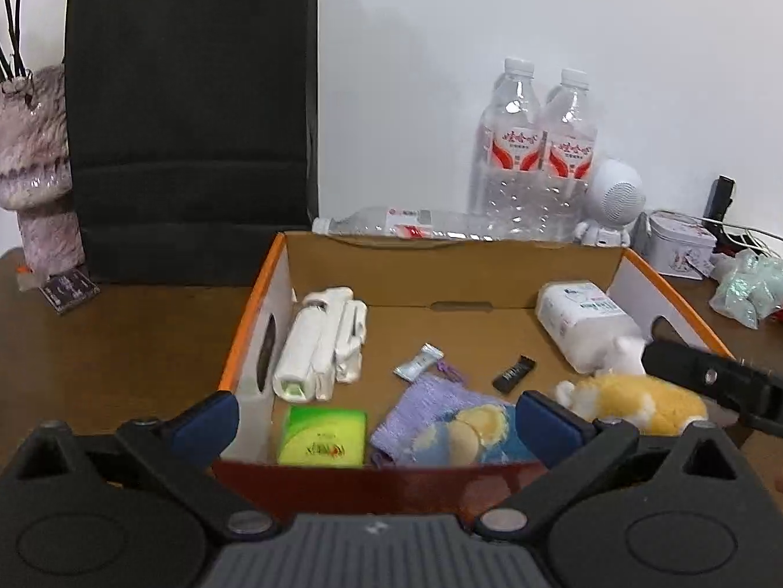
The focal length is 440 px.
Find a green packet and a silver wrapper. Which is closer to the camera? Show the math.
Green packet: at (323, 435), depth ~ 24.0 cm
Silver wrapper: at (419, 362), depth ~ 32.7 cm
Comparison: 24.0 < 32.7
Closer: green packet
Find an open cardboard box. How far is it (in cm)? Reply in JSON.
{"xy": [459, 274], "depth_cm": 38.2}
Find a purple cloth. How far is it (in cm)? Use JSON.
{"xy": [428, 415], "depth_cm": 25.4}
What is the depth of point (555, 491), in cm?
6.5
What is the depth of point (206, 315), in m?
0.374
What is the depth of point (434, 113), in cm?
45.7
